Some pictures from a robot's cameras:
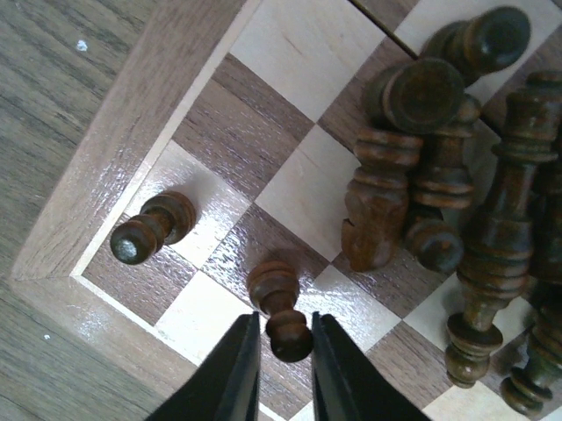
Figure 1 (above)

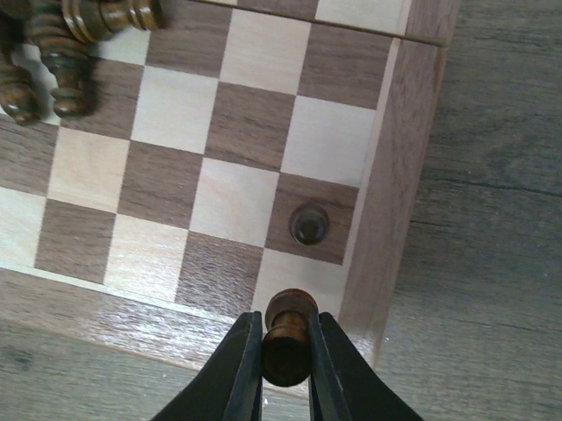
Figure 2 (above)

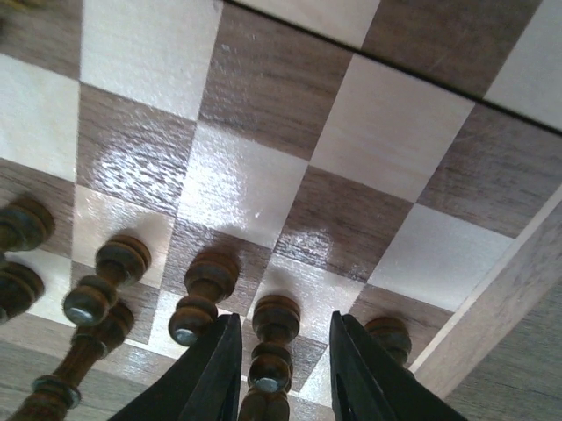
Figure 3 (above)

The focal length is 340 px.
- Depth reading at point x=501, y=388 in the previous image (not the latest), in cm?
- It's 15.1 centimetres away.
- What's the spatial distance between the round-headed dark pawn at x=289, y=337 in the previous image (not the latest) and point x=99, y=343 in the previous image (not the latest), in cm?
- About 9.8 centimetres apart.
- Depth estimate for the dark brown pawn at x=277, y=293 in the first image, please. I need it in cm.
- 9.9 centimetres from the camera.
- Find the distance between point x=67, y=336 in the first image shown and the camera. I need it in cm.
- 15.7 centimetres, roughly.
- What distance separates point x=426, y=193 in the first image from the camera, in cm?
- Roughly 8.5 centimetres from the viewpoint.
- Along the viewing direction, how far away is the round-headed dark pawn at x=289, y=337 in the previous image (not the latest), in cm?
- Looks like 8.3 centimetres.
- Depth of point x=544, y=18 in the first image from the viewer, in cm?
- Roughly 8.4 centimetres from the viewpoint.
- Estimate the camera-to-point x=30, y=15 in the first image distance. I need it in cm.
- Approximately 11.9 centimetres.
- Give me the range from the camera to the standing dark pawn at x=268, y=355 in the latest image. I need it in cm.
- Close to 9.6 centimetres.
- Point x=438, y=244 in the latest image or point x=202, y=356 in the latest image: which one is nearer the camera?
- Point x=202, y=356 in the latest image, it seems.
